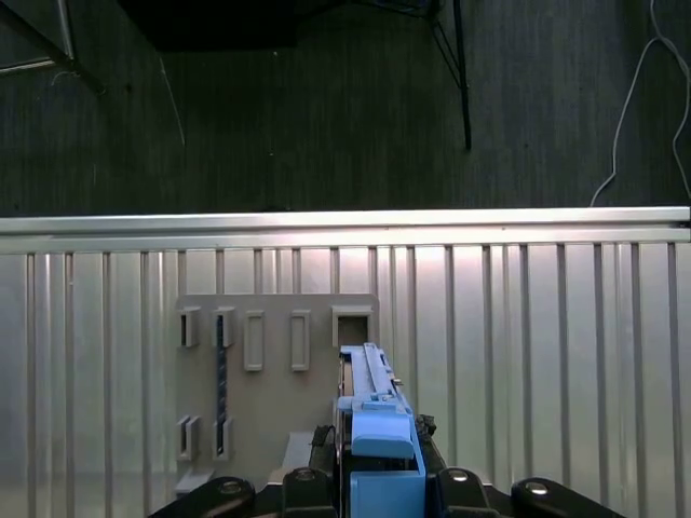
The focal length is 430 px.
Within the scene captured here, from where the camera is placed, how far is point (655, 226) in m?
0.448

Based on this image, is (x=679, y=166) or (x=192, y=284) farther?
(x=679, y=166)

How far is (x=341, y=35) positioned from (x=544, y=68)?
2.041 ft

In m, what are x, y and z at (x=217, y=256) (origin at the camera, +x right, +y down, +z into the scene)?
(-0.133, -0.008, 0.444)

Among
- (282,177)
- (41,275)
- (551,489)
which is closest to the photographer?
(551,489)

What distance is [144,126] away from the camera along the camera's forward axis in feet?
4.131

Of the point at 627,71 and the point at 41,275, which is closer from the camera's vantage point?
the point at 41,275

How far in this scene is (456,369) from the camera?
44.4cm

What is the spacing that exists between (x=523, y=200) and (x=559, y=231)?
88.5 cm

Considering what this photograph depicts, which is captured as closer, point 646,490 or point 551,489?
point 551,489

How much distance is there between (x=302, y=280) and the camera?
0.442m

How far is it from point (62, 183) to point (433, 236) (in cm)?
124.8

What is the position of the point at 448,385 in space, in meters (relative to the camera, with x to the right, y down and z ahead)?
(0.107, 0.127, 0.443)

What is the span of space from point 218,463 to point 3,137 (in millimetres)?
1338

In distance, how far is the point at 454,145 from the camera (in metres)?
1.264

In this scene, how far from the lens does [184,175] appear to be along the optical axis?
125.5 centimetres

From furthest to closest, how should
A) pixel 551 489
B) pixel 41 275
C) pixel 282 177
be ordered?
pixel 282 177 → pixel 41 275 → pixel 551 489

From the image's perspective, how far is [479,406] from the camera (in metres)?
0.443

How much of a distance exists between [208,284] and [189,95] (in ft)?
3.369

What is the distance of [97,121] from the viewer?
4.127ft

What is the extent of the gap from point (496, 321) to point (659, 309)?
17.4 centimetres

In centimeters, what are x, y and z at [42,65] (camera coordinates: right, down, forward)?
(-77.3, -50.6, 107.6)

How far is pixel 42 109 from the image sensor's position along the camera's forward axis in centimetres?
125.6
